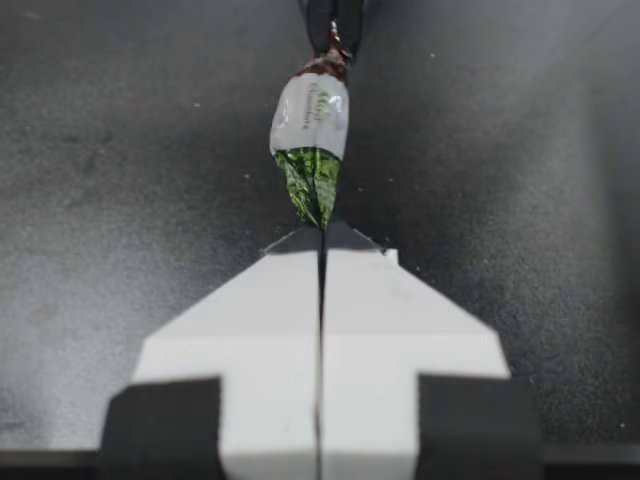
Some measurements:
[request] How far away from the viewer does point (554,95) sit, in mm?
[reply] I'd say 406 mm.
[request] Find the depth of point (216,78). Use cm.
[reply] About 43.0 cm.
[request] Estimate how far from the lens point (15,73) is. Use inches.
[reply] The camera is 17.5 in from point (15,73).
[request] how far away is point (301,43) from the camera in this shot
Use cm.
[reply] That's 43.9 cm.
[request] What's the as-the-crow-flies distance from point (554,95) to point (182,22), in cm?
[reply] That's roughly 26.0 cm.
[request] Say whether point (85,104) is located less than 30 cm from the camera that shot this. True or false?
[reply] false
